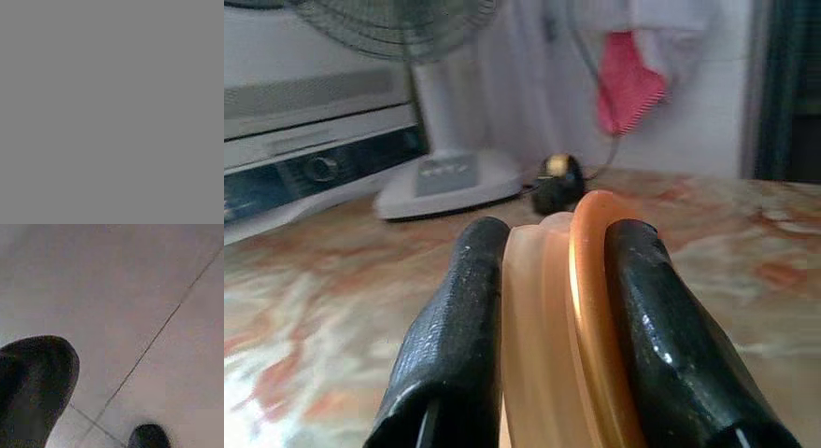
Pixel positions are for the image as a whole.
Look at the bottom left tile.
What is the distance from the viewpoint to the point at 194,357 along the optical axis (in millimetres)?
650

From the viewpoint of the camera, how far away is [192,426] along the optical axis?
632 mm

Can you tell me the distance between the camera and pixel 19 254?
72.5cm

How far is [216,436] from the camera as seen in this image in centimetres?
62.3

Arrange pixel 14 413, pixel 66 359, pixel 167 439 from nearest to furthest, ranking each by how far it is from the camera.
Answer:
pixel 14 413 → pixel 66 359 → pixel 167 439

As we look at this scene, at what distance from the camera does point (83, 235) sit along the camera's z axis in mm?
713

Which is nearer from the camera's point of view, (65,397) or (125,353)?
(65,397)

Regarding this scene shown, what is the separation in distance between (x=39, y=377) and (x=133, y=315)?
0.60 metres

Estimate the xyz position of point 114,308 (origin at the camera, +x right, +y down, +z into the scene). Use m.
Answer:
(0.005, -0.049, 0.682)

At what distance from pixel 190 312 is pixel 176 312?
25mm

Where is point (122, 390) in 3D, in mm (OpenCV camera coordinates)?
(19, 94, 660)

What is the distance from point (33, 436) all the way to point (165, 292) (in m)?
0.61

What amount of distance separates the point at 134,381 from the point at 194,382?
0.335 feet

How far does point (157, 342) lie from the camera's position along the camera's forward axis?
2.178ft

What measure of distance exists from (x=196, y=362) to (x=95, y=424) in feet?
0.66

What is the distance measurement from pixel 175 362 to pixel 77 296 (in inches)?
8.23

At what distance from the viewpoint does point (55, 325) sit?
0.69 meters

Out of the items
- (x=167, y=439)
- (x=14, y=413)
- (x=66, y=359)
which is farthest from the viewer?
(x=167, y=439)

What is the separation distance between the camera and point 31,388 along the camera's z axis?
0.08 meters

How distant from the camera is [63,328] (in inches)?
27.07

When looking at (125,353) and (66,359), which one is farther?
(125,353)

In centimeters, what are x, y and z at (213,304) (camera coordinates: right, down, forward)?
(18.0, -5.5, 66.2)
